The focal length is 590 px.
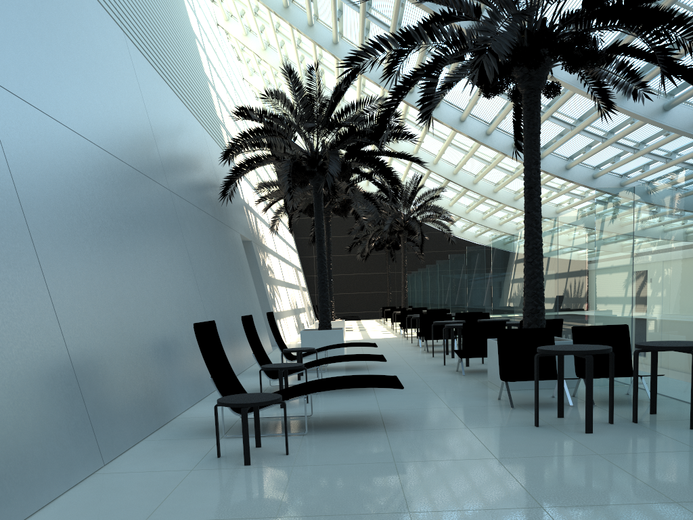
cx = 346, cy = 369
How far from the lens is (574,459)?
4.65 meters

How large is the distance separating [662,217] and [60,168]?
6.71 meters

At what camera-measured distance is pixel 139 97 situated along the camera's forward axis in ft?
30.4

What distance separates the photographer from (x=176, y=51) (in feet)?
44.4

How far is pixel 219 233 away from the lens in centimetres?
1294

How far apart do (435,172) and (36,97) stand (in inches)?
860

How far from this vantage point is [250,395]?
5.25m

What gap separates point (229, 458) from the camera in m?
5.11

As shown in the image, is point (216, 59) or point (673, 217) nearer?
point (673, 217)

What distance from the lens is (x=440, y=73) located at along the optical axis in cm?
733

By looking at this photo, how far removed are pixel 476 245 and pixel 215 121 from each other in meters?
24.6

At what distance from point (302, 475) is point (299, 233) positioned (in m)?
35.1

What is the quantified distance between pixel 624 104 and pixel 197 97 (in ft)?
33.3

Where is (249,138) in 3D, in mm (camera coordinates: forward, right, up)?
(13546, -2230, 5310)

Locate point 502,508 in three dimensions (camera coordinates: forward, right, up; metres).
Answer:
(3.64, 0.96, -0.86)

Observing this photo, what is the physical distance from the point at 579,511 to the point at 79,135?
6152mm

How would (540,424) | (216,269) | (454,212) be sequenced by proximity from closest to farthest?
(540,424) < (216,269) < (454,212)

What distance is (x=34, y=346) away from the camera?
441 centimetres

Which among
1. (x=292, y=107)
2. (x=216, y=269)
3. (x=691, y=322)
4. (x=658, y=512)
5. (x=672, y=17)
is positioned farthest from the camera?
(x=292, y=107)

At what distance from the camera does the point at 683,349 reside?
5.42 m

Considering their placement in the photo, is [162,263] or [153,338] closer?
[153,338]

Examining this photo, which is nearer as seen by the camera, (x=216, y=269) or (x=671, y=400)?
(x=671, y=400)

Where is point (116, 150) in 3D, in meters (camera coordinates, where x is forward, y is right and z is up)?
(7.49, -2.91, 2.78)
